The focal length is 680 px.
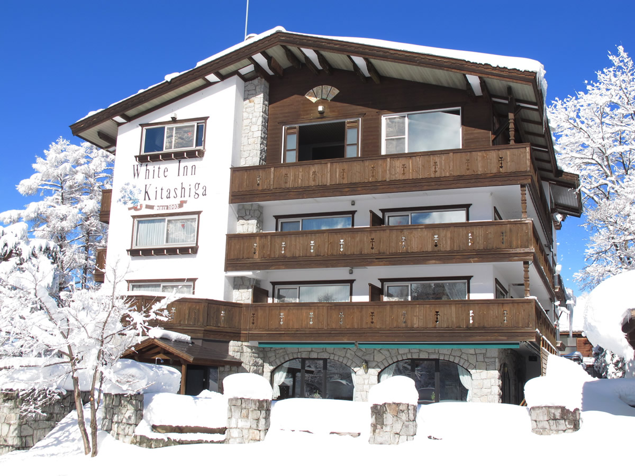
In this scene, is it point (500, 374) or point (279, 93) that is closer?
point (500, 374)

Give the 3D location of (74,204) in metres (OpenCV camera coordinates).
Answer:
(-12.70, -1.73, 35.72)

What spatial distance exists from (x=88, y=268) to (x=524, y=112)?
23.1 m

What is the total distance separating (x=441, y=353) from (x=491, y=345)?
1810mm

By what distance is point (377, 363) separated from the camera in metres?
21.7

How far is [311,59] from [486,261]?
9767mm

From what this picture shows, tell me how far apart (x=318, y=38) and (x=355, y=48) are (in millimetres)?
1455

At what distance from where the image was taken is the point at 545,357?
2231 cm

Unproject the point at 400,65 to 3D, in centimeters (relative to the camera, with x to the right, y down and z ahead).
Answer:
(280, -581, 2308)

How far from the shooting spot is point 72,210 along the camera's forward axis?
33438mm

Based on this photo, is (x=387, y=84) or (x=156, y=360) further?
(x=387, y=84)

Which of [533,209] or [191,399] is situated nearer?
[191,399]

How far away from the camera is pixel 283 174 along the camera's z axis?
2347cm

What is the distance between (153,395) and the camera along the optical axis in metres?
15.1

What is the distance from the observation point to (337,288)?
920 inches

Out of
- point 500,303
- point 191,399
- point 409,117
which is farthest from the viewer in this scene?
point 409,117

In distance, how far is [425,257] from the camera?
21.1m

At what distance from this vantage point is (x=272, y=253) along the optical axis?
2286cm

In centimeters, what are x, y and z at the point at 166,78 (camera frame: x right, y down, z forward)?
(-558, -594, 2536)

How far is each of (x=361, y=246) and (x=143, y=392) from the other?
911 cm

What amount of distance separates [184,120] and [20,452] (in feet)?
46.2

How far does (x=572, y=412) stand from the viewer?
11812mm

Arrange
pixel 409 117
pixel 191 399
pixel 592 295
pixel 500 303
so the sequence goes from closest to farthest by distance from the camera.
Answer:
pixel 592 295
pixel 191 399
pixel 500 303
pixel 409 117
